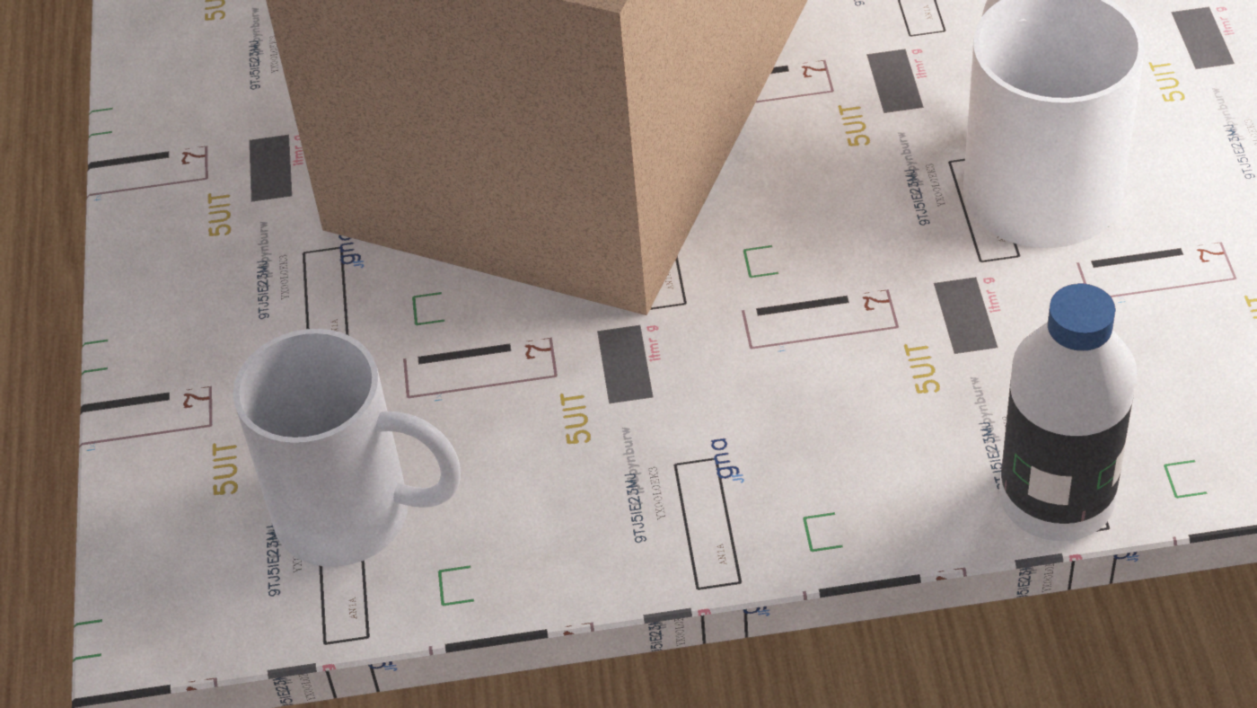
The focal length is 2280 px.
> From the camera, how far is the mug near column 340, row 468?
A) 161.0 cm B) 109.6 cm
B)
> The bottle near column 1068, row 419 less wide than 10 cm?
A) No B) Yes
B)
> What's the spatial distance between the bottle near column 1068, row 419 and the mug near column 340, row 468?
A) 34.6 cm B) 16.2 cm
A)
